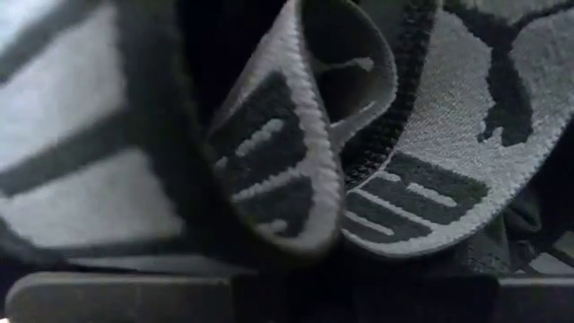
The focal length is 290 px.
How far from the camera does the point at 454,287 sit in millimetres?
43

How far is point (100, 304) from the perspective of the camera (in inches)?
1.42

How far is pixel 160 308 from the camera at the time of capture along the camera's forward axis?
0.036 metres

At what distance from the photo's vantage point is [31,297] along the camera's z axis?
0.036 m

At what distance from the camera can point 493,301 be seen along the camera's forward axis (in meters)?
0.036

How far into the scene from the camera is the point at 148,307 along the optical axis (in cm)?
3.6
